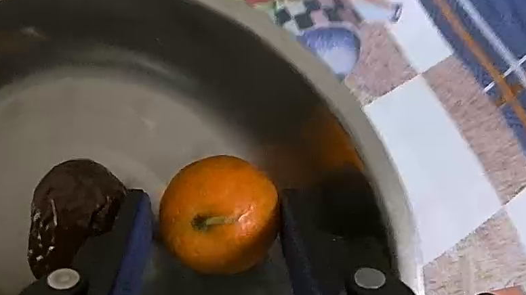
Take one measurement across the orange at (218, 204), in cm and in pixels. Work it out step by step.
Real size ≈ 3.3 cm
Opposite edges: (218, 155), (218, 273)
Size in pixels = 273 - 155 = 118 px
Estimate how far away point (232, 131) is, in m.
0.144
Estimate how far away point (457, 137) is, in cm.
13.3
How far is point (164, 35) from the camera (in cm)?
14.5
